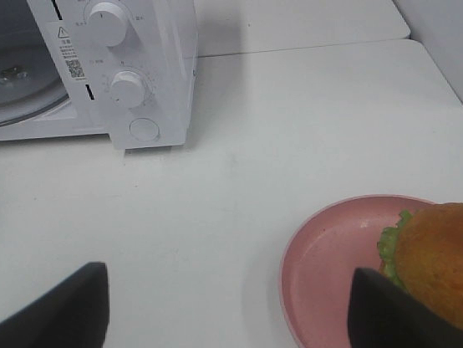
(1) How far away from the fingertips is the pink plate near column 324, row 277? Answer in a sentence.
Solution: The fingertips are 11.5 inches from the pink plate near column 324, row 277.
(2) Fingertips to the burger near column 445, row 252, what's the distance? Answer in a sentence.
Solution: It's 9.7 inches.
